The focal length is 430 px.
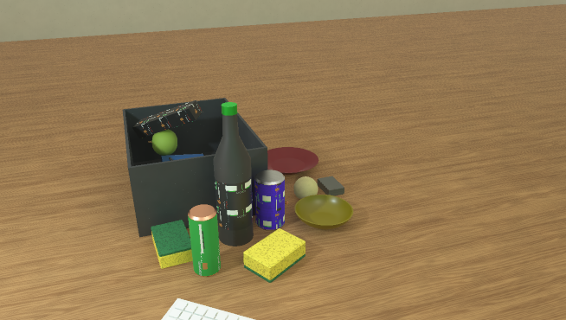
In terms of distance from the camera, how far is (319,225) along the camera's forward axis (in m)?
0.936

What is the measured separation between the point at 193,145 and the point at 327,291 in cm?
69.1

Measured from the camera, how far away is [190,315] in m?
0.717

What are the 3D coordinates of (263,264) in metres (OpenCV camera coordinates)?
(-0.037, 0.194, 0.809)

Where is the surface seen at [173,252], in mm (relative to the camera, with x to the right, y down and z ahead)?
(-215, 180, 841)

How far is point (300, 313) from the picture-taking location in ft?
2.457

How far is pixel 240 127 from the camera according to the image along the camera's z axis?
1151 mm

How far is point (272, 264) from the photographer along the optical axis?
807 millimetres

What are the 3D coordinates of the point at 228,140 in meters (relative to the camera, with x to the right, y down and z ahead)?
(-0.105, -0.037, 0.835)

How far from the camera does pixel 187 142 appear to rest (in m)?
1.309

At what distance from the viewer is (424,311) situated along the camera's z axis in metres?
0.758

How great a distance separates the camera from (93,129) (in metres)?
1.534

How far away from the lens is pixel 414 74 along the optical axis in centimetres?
219.9

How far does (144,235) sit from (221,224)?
0.596 feet

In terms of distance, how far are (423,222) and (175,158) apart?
63.7cm

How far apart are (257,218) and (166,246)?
0.212 metres

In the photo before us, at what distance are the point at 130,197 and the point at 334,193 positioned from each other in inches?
20.53
